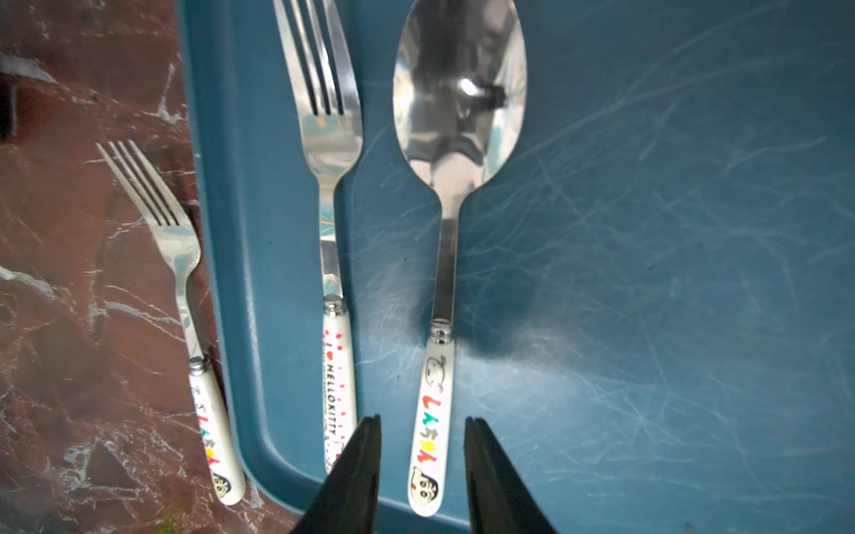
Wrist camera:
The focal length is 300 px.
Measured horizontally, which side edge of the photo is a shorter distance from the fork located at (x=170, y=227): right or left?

left

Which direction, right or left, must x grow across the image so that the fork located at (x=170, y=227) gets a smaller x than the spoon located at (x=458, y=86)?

right

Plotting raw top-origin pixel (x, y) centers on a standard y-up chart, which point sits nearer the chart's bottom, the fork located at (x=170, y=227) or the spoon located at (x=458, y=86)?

the spoon

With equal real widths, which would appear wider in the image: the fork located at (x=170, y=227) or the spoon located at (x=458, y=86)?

the spoon

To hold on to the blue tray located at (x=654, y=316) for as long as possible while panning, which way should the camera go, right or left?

right

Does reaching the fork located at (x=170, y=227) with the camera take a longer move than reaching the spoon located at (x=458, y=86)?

yes

